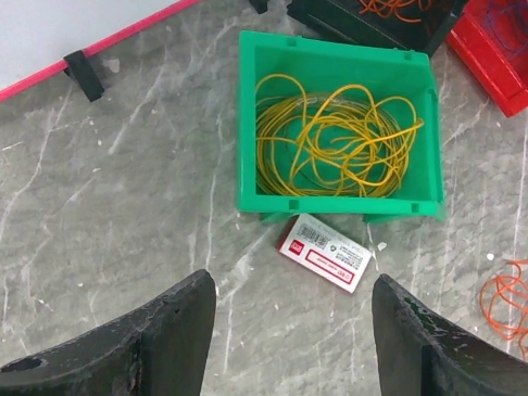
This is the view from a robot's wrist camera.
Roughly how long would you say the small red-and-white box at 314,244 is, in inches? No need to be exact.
Roughly 3 in.
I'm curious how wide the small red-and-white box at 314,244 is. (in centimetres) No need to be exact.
Just about 4 cm.
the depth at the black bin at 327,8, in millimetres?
I'd say 375 mm.
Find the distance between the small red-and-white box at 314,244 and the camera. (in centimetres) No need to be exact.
I'd say 37 cm.
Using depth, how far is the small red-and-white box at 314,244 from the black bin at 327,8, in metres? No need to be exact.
Around 0.19 m.
